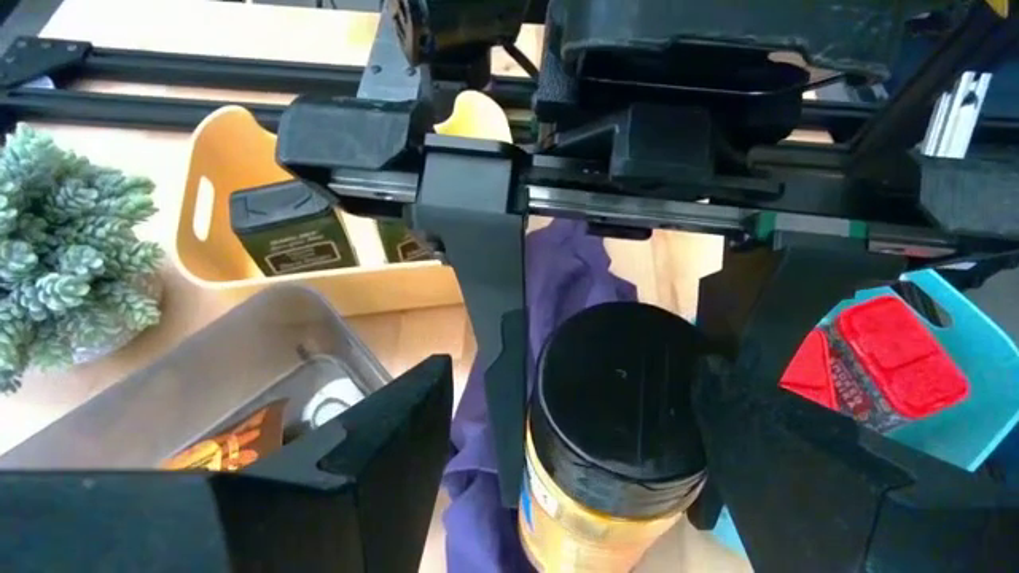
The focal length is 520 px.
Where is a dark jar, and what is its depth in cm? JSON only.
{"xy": [288, 231], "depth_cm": 30.9}
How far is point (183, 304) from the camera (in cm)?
36.0
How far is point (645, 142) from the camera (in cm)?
11.2
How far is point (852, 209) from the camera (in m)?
0.131
